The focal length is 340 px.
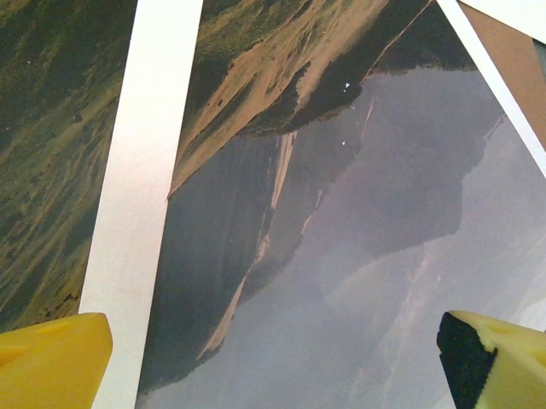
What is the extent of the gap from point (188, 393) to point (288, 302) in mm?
55

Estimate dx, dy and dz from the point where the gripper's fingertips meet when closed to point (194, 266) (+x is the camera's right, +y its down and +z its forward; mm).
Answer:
(-32, -9, 45)

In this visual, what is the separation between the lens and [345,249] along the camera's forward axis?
16.5cm

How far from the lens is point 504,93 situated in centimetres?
21.3

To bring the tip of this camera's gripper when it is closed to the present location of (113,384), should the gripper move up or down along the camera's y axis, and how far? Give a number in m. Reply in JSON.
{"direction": "down", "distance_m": 0.033}

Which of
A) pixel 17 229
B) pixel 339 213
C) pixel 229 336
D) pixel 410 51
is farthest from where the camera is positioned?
pixel 410 51

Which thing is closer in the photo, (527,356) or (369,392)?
(527,356)

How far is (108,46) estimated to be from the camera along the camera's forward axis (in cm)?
13.2

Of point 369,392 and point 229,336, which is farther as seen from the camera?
point 369,392

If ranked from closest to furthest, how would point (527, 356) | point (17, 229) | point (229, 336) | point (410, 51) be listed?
point (527, 356)
point (17, 229)
point (229, 336)
point (410, 51)

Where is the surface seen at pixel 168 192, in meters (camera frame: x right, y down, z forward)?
(-0.041, -0.005, 0.137)

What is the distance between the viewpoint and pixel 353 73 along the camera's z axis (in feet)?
0.566

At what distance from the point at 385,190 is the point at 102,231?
13.4 cm

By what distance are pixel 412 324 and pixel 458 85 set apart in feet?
0.464

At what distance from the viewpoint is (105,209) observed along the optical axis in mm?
128

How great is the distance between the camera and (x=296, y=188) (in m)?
0.157

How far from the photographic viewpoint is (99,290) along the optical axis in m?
0.126

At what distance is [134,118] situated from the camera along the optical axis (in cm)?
13.4

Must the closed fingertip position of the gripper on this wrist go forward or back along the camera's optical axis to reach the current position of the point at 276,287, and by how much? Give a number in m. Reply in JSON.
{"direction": "forward", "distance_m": 0.057}

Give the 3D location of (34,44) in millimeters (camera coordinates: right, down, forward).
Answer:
(-87, -60, 123)

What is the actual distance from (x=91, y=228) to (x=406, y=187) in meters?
0.152

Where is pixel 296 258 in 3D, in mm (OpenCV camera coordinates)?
(13, 25, 155)

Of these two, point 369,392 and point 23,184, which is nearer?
point 23,184

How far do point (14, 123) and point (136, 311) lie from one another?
82 millimetres

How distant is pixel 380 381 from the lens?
0.168 m

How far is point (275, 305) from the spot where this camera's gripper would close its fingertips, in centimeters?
5.8

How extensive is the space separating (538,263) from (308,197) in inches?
6.73
